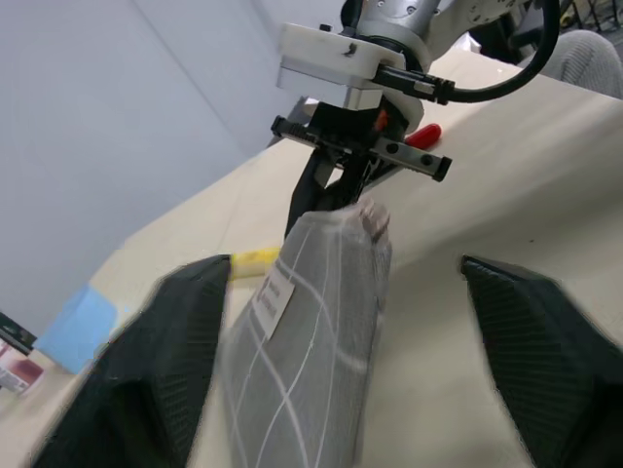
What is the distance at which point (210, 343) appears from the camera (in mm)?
80

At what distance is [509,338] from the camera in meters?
0.08

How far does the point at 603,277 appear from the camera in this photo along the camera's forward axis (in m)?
0.16

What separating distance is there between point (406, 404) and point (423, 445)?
0.076 feet

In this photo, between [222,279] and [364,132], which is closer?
[222,279]

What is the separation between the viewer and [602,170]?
0.21 metres

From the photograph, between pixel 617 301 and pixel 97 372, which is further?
pixel 617 301

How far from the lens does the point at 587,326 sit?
0.07 meters

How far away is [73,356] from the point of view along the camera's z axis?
44.9 cm

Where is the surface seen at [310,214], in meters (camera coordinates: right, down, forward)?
(-0.001, -0.009, 0.164)

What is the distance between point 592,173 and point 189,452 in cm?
24.4

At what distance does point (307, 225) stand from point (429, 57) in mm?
151

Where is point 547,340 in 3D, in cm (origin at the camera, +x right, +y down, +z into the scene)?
(4.1, 1.8, 6.6)

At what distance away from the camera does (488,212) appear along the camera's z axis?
238mm

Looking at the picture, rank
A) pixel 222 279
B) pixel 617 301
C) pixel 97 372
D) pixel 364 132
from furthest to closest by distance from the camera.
1. pixel 364 132
2. pixel 617 301
3. pixel 222 279
4. pixel 97 372

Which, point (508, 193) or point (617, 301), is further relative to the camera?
point (508, 193)

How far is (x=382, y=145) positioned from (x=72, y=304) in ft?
1.54

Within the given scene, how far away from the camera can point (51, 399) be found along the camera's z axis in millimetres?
429

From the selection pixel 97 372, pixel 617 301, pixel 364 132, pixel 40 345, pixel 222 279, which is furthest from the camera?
pixel 40 345

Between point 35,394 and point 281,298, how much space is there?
474 mm

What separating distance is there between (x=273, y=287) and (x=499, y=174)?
0.593ft

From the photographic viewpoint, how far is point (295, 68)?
166 millimetres

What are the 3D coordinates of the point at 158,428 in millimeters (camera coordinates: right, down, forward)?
(-25, 32, 62)
